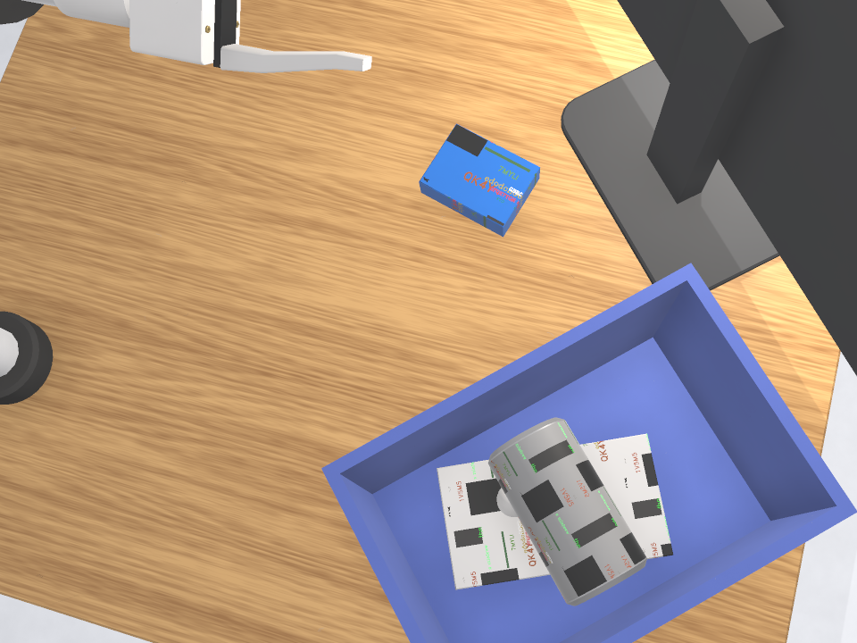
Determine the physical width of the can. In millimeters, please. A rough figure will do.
64 mm
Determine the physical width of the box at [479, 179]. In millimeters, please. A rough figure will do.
92 mm
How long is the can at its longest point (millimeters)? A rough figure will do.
120 mm
